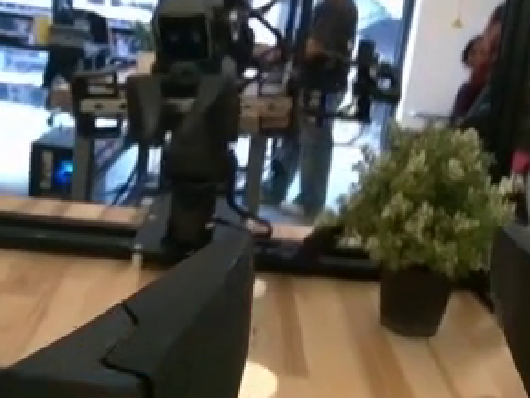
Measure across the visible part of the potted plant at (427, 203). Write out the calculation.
True span ≈ 19.0 cm
Opposite edges: (379, 290), (468, 131)
Apparent span = √((468 - 379)² + (290 - 131)²) = 182 px
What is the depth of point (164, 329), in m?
0.07
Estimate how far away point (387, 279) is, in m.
0.61
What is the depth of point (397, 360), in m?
0.57
